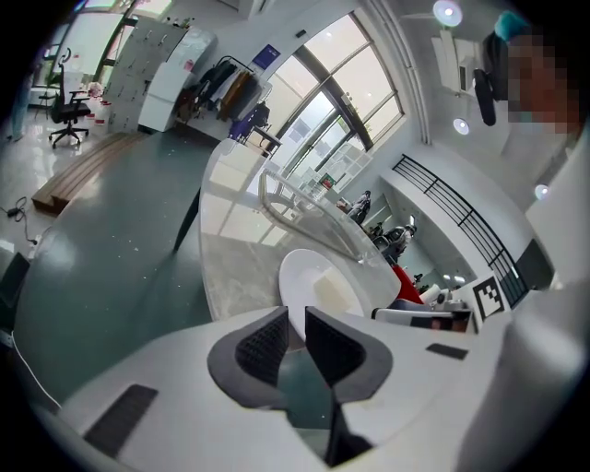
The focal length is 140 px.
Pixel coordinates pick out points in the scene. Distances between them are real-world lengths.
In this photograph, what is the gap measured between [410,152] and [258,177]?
6322 millimetres

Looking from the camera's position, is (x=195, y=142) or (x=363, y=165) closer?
(x=195, y=142)

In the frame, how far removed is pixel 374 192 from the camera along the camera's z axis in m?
4.990

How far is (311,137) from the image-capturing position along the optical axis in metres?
3.115

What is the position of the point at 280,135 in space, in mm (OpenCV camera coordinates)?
(-373, -2318, 2824)

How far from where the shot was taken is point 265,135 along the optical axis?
7.834ft

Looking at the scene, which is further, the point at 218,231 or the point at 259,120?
the point at 259,120

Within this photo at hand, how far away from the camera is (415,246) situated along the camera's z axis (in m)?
5.645

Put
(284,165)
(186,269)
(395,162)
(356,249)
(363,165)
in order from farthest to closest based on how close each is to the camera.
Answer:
(395,162), (284,165), (363,165), (186,269), (356,249)

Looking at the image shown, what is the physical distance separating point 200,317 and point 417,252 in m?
8.123

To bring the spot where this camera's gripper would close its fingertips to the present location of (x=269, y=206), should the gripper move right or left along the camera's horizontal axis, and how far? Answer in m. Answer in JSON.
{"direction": "left", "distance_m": 0.055}

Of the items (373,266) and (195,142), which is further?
(195,142)

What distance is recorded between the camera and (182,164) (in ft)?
4.089

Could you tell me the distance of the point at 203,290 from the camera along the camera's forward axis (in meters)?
0.680

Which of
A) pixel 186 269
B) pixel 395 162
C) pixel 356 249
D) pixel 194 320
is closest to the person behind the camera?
pixel 356 249

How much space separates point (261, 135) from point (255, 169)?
2753mm

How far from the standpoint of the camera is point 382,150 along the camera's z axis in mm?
3630

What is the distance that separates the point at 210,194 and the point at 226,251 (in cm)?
8.8

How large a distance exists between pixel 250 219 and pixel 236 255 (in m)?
0.065

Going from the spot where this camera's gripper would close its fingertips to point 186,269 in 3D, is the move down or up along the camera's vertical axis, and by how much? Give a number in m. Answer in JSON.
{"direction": "down", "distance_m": 0.151}

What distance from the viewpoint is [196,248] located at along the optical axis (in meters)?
0.815

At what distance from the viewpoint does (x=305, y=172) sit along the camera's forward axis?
10.878 feet

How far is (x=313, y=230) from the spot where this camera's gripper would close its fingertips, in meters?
0.214

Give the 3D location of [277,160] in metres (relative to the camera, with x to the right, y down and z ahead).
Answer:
(-0.485, -1.928, 3.325)

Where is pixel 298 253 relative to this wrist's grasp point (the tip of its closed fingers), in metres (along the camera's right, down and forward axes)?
(-0.006, -0.029, 0.067)

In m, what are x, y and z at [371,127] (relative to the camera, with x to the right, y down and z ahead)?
(2.288, -3.320, 3.339)

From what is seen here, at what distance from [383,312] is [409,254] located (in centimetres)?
789.0
